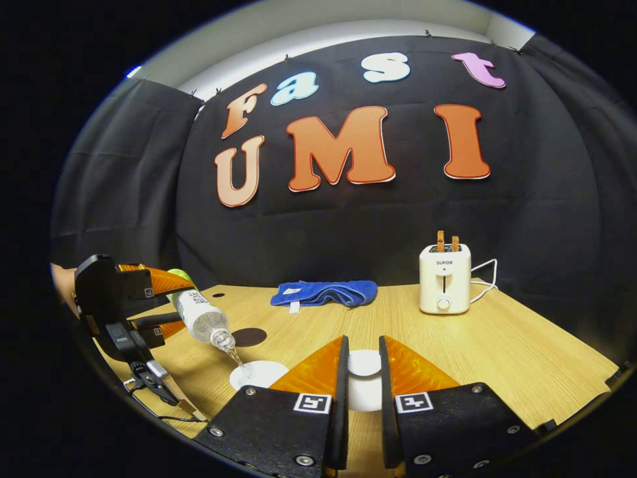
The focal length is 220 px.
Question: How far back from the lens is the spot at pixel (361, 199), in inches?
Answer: The spot at pixel (361, 199) sits about 24.4 in away.

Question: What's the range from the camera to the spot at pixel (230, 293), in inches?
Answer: Estimated at 31.8 in.

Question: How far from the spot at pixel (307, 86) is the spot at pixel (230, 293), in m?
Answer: It's about 1.008 m.

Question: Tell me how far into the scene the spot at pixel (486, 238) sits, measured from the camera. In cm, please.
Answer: Estimated at 46.7 cm.

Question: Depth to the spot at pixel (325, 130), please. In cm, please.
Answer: 64.0 cm.

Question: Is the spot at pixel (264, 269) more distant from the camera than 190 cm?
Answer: nope

